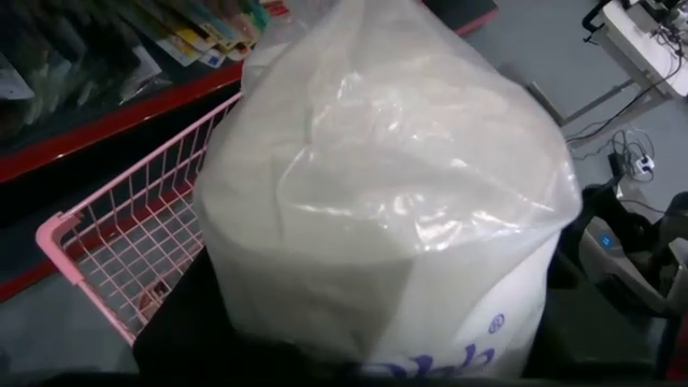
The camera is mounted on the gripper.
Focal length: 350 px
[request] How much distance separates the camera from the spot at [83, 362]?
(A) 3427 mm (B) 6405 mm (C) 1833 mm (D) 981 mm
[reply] (D)
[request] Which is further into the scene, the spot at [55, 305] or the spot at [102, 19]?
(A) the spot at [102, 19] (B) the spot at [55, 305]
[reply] (B)
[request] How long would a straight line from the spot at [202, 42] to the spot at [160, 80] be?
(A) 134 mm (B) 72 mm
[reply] (A)
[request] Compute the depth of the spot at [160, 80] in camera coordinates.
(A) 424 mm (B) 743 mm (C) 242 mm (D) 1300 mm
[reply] (B)
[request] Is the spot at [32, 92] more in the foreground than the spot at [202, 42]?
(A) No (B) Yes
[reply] (B)
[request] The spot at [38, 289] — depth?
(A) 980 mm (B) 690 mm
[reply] (A)
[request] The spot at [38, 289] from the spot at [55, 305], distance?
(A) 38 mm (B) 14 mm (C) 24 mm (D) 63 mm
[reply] (D)
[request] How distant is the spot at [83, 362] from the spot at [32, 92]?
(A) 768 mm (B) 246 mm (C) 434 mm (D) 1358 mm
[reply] (A)
